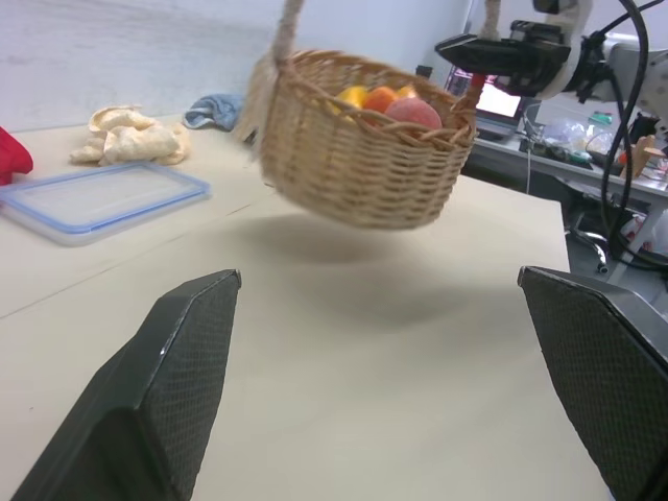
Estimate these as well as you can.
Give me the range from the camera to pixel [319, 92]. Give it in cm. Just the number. 30.4
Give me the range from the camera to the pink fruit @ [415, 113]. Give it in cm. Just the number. 36.7
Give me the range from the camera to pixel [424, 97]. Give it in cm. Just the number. 43.8
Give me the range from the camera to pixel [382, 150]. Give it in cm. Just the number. 31.0
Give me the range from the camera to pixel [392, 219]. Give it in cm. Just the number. 34.5
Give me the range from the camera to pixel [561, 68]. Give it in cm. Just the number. 33.6
